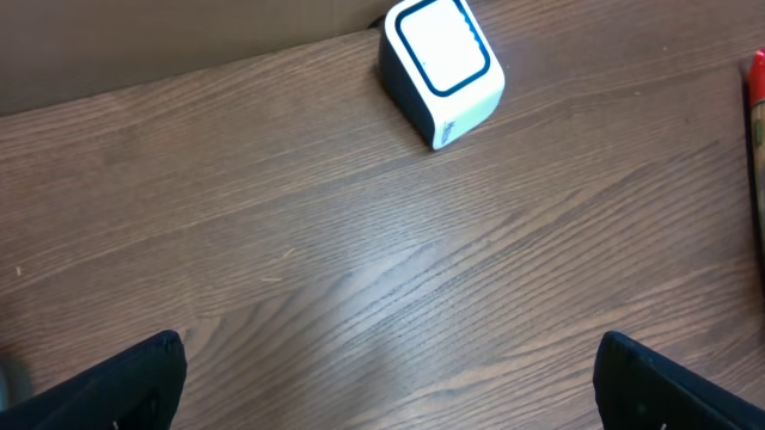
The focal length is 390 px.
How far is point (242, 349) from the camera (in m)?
0.337
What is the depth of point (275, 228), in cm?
37.0
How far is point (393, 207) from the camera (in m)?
0.387
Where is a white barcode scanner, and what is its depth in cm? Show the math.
Location: (442, 73)
Endpoints: (390, 92), (484, 38)
Apparent size = sqrt((484 - 390)^2 + (92 - 38)^2) = 108 px
Physical size: about 10.4 cm
Depth = focal length * physical size / apparent size = 390 * 10.4 / 108 = 37.6 cm
